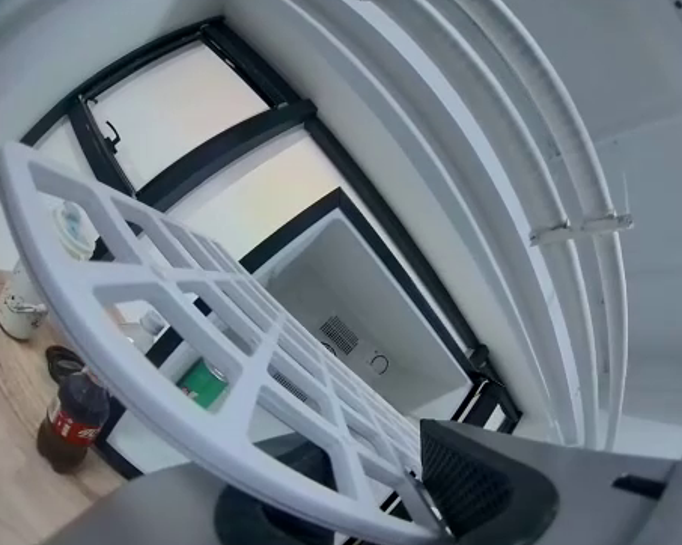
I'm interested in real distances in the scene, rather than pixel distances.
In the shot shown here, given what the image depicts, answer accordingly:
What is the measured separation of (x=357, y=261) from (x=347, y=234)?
0.046 metres

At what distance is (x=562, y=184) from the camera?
597 millimetres

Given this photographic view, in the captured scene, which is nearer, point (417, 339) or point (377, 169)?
point (417, 339)

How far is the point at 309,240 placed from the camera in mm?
297

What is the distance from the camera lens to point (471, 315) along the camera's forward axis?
3.705 feet

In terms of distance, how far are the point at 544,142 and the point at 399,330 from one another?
2.841ft

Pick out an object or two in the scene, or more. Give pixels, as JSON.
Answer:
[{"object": "shelf", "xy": [193, 301]}]

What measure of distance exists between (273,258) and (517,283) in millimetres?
1266

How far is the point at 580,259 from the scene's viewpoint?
0.667 metres

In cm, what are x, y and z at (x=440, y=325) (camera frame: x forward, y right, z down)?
(32.6, 15.5, 8.3)

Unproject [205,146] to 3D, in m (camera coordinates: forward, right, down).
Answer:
(0.822, -0.547, -0.507)

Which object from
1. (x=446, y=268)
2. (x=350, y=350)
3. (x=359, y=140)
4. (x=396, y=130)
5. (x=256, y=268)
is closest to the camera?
(x=256, y=268)

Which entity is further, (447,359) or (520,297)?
(520,297)

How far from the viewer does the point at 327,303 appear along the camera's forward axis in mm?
483

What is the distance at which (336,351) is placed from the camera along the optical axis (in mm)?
474

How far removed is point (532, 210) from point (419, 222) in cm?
49.1

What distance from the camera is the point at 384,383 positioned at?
493mm

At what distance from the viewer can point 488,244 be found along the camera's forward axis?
3.112 feet
